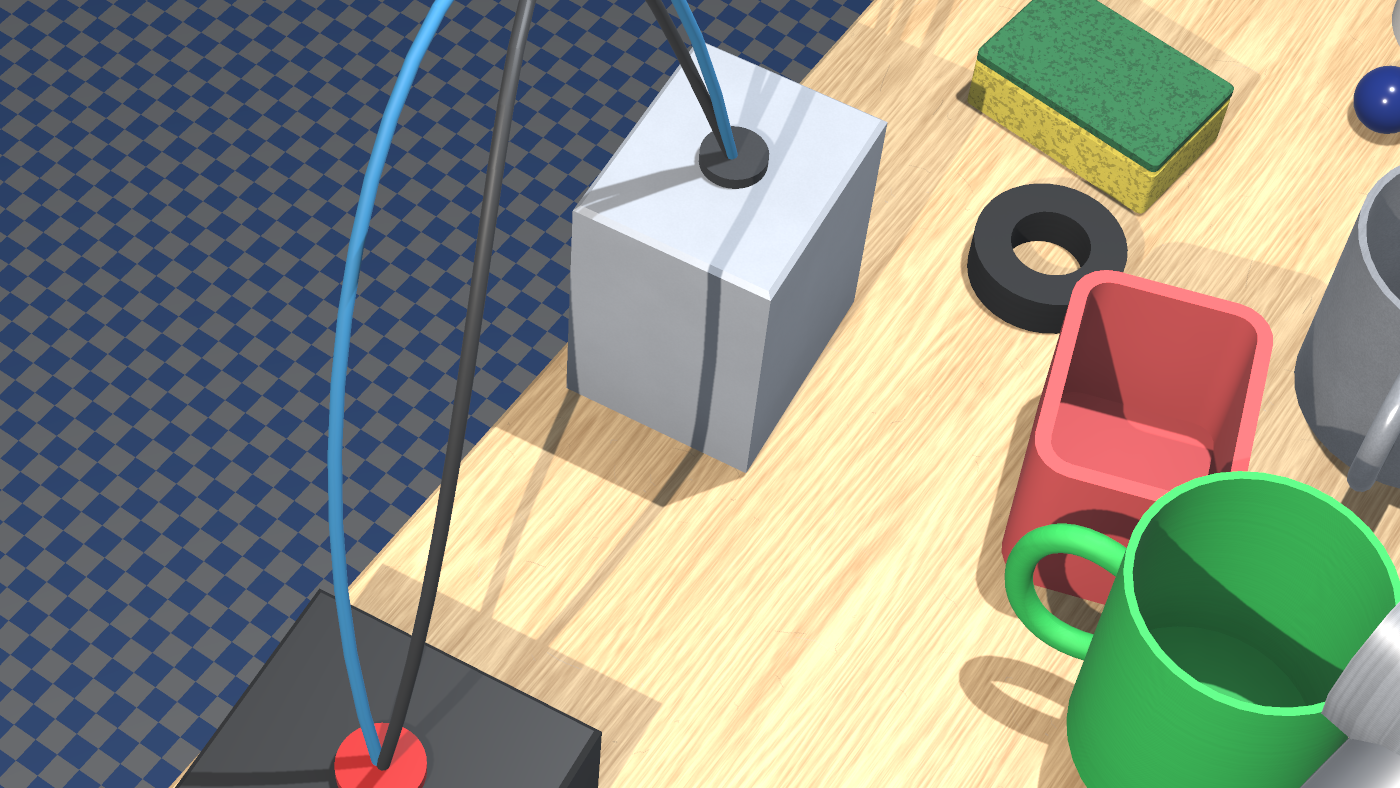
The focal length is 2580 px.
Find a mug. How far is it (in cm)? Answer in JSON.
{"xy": [1228, 618], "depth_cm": 93.4}
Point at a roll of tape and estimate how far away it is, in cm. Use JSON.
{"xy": [1044, 222], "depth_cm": 103.8}
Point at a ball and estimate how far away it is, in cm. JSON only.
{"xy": [1379, 100], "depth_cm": 107.3}
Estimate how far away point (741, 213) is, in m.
0.902
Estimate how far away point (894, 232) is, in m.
1.046
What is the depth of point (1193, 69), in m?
1.062
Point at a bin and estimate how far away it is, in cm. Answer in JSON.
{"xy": [1135, 413], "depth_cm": 99.8}
